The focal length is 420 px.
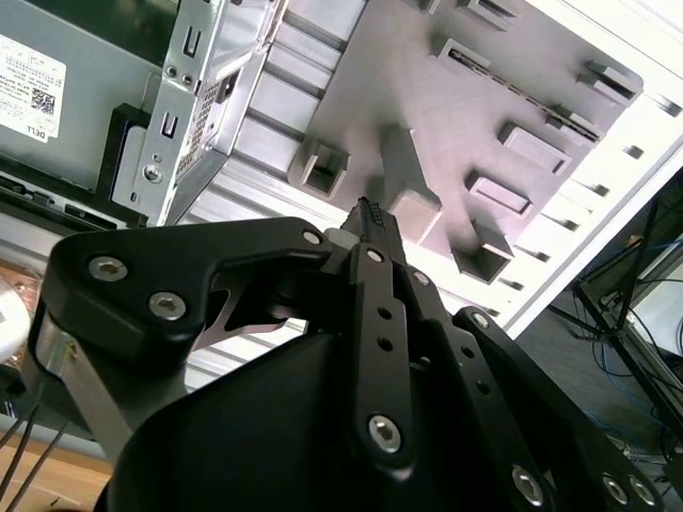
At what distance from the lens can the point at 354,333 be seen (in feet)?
0.279

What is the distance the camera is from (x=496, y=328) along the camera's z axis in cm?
12.1

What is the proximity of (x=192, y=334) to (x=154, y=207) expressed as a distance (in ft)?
0.510

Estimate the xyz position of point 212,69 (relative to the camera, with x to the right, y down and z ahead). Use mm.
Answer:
(-56, -81, 186)

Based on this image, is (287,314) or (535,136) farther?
(535,136)

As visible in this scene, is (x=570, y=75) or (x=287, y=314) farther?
(x=570, y=75)

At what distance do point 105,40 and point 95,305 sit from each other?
165 millimetres

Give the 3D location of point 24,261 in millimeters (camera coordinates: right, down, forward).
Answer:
(-332, 10, 438)

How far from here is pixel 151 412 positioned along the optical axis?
0.069 metres

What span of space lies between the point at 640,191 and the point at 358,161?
254 millimetres

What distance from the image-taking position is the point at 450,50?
0.296 metres

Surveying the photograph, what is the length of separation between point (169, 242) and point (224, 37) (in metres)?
0.130

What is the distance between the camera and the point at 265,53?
31.9 centimetres

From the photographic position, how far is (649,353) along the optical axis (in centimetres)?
116.1

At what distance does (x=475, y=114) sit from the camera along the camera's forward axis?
13.29 inches

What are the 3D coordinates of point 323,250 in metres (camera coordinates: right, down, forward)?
(-0.005, -0.001, 0.118)

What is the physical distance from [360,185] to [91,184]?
21.7 cm

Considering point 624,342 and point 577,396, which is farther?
point 577,396

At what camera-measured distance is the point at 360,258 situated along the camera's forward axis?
11.5 centimetres

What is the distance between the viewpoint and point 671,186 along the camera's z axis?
1.158 m

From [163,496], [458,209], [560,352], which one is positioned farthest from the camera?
[560,352]

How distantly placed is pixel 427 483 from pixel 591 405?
6.562 feet

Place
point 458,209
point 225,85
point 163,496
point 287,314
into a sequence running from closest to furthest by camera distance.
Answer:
point 163,496, point 287,314, point 225,85, point 458,209
